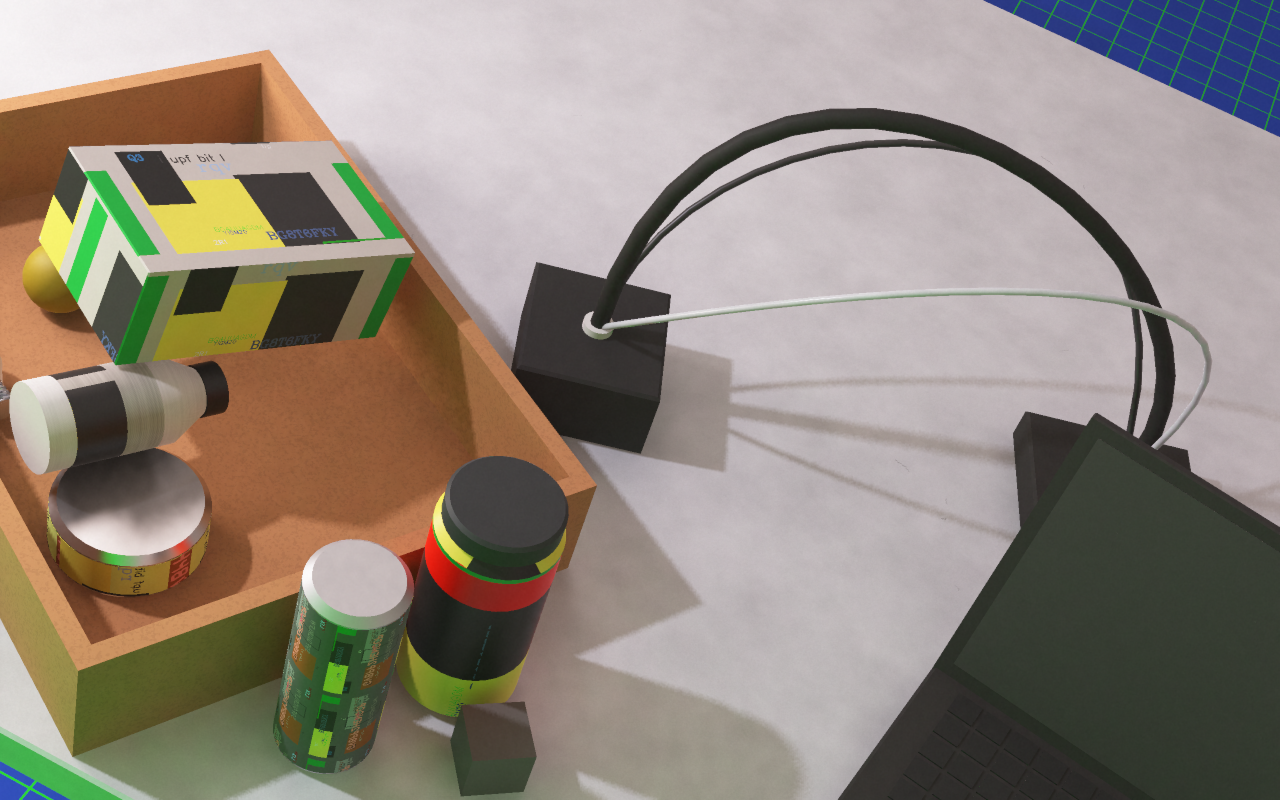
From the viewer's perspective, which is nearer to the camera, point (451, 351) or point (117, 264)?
point (117, 264)

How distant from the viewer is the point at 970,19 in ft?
5.349

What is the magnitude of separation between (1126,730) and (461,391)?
428mm

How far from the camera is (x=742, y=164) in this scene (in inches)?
55.68

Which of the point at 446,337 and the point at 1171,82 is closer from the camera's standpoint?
the point at 446,337

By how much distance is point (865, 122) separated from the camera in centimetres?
105.4

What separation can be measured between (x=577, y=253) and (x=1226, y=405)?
47.6cm

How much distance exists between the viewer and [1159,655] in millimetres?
1048

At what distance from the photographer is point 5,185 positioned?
1.189m

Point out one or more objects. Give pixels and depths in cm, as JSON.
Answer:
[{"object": "bottle", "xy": [111, 410], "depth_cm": 100.0}, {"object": "can", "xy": [129, 523], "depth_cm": 101.0}]

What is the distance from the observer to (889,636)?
1.137m

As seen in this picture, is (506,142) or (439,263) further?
(506,142)

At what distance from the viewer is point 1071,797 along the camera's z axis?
1.073 m

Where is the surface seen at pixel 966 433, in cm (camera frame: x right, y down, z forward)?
(21.8, 2.2, 127.5)

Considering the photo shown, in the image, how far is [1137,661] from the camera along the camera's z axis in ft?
3.462

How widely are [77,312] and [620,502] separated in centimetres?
34.6

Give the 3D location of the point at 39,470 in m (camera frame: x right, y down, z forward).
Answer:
(-0.314, 0.037, 0.999)

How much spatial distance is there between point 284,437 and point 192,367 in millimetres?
89
